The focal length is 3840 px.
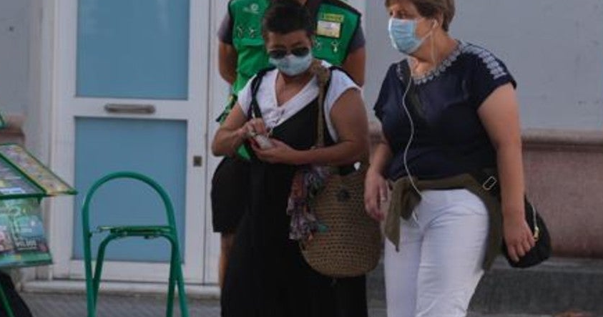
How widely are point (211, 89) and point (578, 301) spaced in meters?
2.28

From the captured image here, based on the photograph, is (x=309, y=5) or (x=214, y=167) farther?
(x=214, y=167)

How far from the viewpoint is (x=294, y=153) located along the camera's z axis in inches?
564

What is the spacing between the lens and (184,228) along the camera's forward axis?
20.8 metres

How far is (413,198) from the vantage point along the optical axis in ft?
44.3

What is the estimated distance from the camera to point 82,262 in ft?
68.6

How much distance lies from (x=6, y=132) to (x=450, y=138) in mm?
7433

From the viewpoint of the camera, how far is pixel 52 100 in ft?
68.3

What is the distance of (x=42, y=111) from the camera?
20732 mm

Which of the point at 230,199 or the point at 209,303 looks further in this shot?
the point at 209,303

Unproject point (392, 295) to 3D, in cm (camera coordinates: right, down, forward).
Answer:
(32, 49, 1373)

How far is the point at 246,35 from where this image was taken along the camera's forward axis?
15704 millimetres

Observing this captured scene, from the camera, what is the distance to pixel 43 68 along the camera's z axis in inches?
815

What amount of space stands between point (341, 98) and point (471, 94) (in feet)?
4.07

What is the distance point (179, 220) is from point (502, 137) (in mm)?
7724

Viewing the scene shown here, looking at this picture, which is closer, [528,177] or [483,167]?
[483,167]

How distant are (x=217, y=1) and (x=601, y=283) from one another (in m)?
2.55

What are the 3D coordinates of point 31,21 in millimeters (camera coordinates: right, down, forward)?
(-1434, -726, 20449)

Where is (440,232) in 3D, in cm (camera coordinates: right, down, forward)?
(48, 26, 1336)

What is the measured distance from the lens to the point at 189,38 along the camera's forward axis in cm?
2057

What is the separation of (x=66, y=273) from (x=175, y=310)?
103cm
